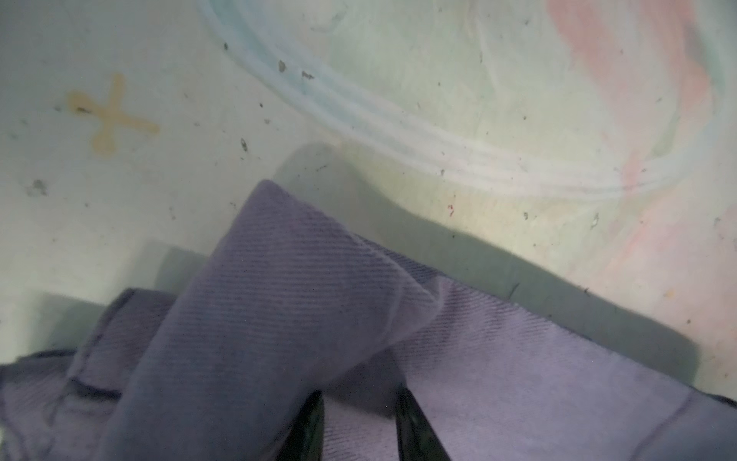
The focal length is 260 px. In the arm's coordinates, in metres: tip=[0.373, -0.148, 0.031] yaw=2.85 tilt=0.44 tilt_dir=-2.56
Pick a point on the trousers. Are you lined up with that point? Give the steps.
Trousers: at (518, 379)
Where the gripper would land: (362, 385)
Gap right in the image ≈ 0.072 m
Gap up in the image ≈ -0.012 m (measured in the arm's xy plane; from this camera angle, the point appears above the landing spot)
Image right, in the arm's axes = (cos(yaw), sin(yaw)) = (cos(2.85), sin(2.85)) = (-0.958, 0.287)
Image up, in the arm's axes = (-sin(yaw), cos(yaw)) = (-0.287, -0.958)
Move = gap right × image right + gap up × image up = 0.072 × (-0.958, 0.287) + (-0.012) × (-0.287, -0.958) = (-0.066, 0.032) m
New position = tip + move = (0.373, -0.148) + (-0.066, 0.032) = (0.307, -0.116) m
Distance to move = √((-0.066)² + 0.032²) = 0.073 m
Lined up (within 0.02 m)? 0.073 ≥ 0.02, so no
